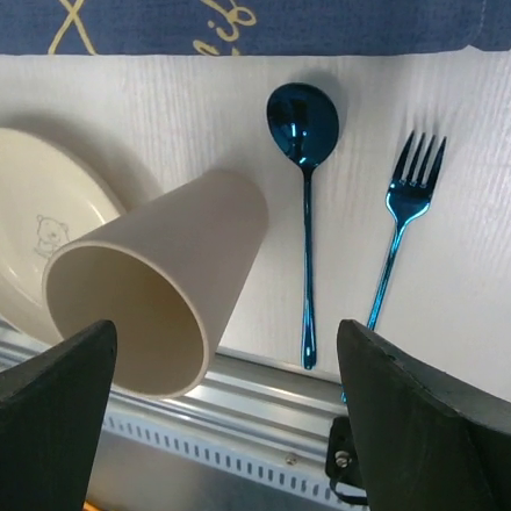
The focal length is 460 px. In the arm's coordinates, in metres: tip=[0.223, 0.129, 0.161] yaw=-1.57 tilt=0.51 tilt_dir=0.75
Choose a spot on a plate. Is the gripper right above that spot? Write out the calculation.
Plate: at (19, 199)
Spot straight below the gripper: (318, 182)
Gap right in the picture ≈ -0.242 m
Gap up in the picture ≈ -0.046 m
Picture right, in the arm's axes = (cos(yaw), sin(yaw)) = (cos(-1.57), sin(-1.57)) = (0.001, -1.000)
Picture up, in the arm's axes = (-sin(yaw), cos(yaw)) = (1.000, 0.001)
Move = gap right · picture right + gap up · picture up = -0.242 · (0.001, -1.000) + (-0.046) · (1.000, 0.001) = (-0.046, 0.242) m
New position = tip + move = (0.223, 0.129) + (-0.046, 0.242) = (0.177, 0.371) m
Length of the move = √((-0.046)² + 0.242²) = 0.246 m
Lined up (within 0.02 m)? 0.246 ≥ 0.02, so no
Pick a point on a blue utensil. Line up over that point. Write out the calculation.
Blue utensil: at (302, 115)
Spot straight below the gripper: (318, 182)
Gap right in the picture ≈ -0.008 m
Gap up in the picture ≈ 0.043 m
Picture right, in the arm's axes = (cos(yaw), sin(yaw)) = (cos(-1.57), sin(-1.57)) = (0.001, -1.000)
Picture up, in the arm's axes = (-sin(yaw), cos(yaw)) = (1.000, 0.001)
Move = gap right · picture right + gap up · picture up = -0.008 · (0.001, -1.000) + 0.043 · (1.000, 0.001) = (0.043, 0.008) m
New position = tip + move = (0.223, 0.129) + (0.043, 0.008) = (0.266, 0.137) m
Length of the move = √(0.043² + 0.008²) = 0.044 m
Lined up already (within 0.02 m)? 0.044 ≥ 0.02, so no
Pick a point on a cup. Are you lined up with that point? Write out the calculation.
Cup: at (163, 270)
Spot straight below the gripper: (318, 182)
Gap right in the picture ≈ -0.035 m
Gap up in the picture ≈ 0.000 m
Picture right, in the arm's axes = (cos(yaw), sin(yaw)) = (cos(-1.57), sin(-1.57)) = (0.001, -1.000)
Picture up, in the arm's axes = (-sin(yaw), cos(yaw)) = (1.000, 0.001)
Move = gap right · picture right + gap up · picture up = -0.035 · (0.001, -1.000) + 0.000 · (1.000, 0.001) = (0.000, 0.035) m
New position = tip + move = (0.223, 0.129) + (0.000, 0.035) = (0.223, 0.164) m
Length of the move = √(0.000² + 0.035²) = 0.035 m
Lined up (within 0.02 m)? 0.035 ≥ 0.02, so no
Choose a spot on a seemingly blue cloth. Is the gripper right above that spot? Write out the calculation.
Seemingly blue cloth: at (13, 16)
Spot straight below the gripper: (318, 182)
Gap right in the picture ≈ -0.202 m
Gap up in the picture ≈ 0.086 m
Picture right, in the arm's axes = (cos(yaw), sin(yaw)) = (cos(-1.57), sin(-1.57)) = (0.001, -1.000)
Picture up, in the arm's axes = (-sin(yaw), cos(yaw)) = (1.000, 0.001)
Move = gap right · picture right + gap up · picture up = -0.202 · (0.001, -1.000) + 0.086 · (1.000, 0.001) = (0.086, 0.202) m
New position = tip + move = (0.223, 0.129) + (0.086, 0.202) = (0.309, 0.331) m
Length of the move = √(0.086² + 0.202²) = 0.220 m
Lined up (within 0.02 m)? 0.220 ≥ 0.02, so no
